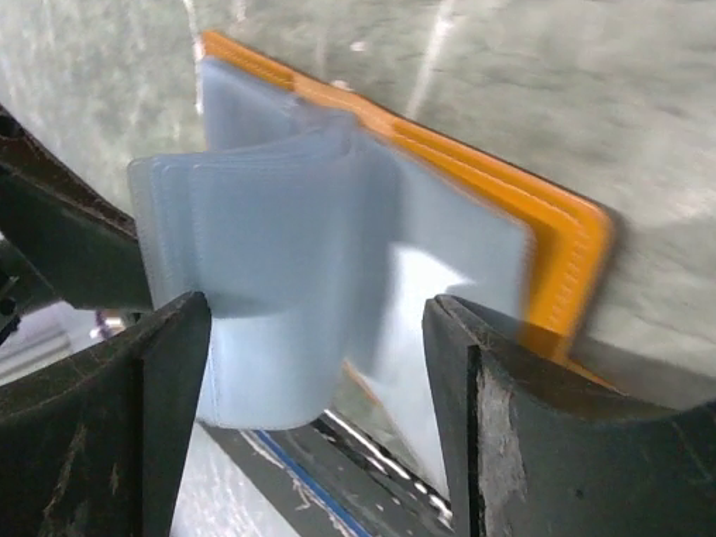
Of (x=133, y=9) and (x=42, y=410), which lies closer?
(x=42, y=410)

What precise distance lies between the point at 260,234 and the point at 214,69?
85 millimetres

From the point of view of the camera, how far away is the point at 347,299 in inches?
6.54

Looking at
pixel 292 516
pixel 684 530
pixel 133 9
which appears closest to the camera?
pixel 684 530

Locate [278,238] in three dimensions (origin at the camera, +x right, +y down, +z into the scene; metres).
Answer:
(-0.021, -0.008, 0.143)

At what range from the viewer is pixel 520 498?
8.0cm

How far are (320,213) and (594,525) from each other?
99 millimetres

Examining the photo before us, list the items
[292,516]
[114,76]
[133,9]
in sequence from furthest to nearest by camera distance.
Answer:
[292,516]
[114,76]
[133,9]

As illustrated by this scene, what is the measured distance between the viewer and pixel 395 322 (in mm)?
169

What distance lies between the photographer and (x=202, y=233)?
0.456 ft

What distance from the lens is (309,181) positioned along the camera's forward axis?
0.456ft

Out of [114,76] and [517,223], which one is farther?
[114,76]

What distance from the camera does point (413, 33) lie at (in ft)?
0.427

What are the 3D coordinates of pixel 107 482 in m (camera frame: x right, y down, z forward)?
(-0.040, 0.034, 0.088)

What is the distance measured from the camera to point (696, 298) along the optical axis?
10.6cm

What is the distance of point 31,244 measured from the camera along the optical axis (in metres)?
0.164

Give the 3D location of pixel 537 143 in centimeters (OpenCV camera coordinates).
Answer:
(3.8, -2.7, 11.8)

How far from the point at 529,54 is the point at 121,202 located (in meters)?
0.306

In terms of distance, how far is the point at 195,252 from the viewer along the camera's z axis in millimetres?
142

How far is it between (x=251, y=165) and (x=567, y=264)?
0.076 metres

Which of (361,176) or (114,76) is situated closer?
(361,176)

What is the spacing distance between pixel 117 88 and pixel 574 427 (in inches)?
11.51

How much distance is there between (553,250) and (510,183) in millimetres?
17
